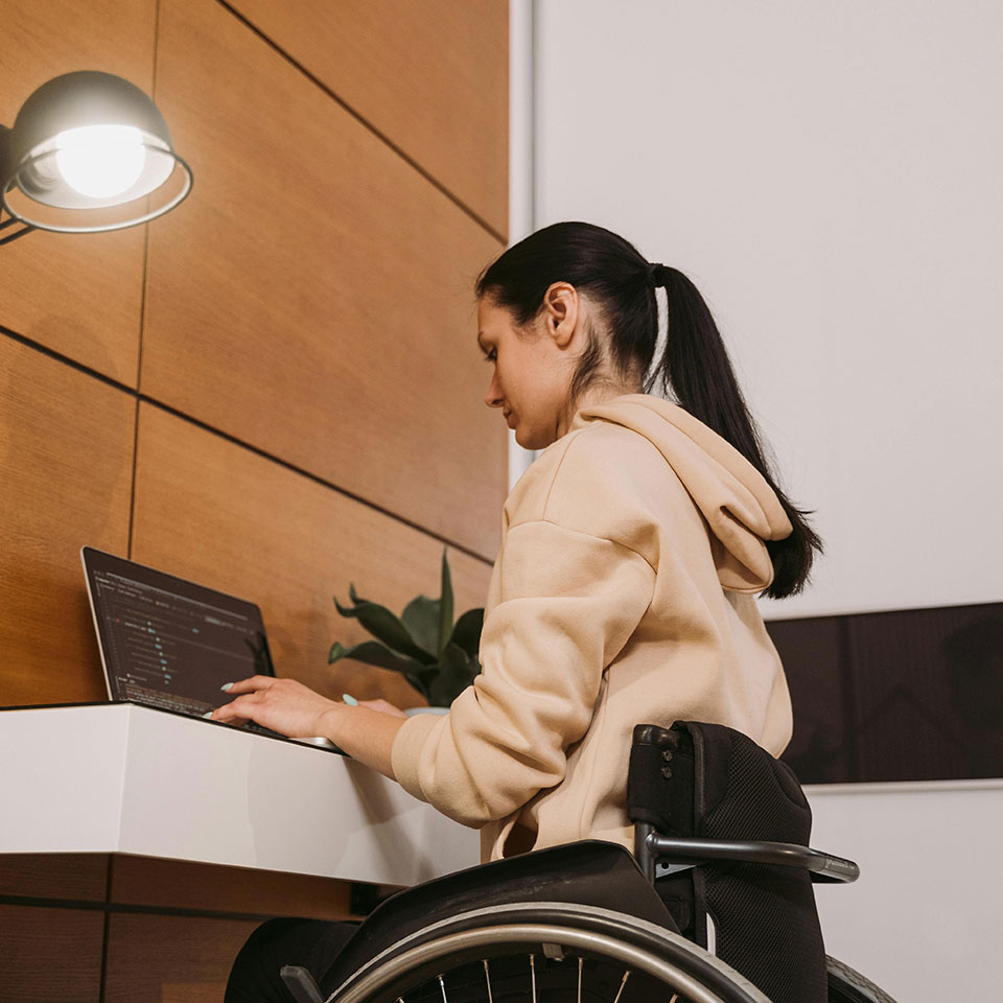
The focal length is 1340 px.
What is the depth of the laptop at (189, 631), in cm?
179.9
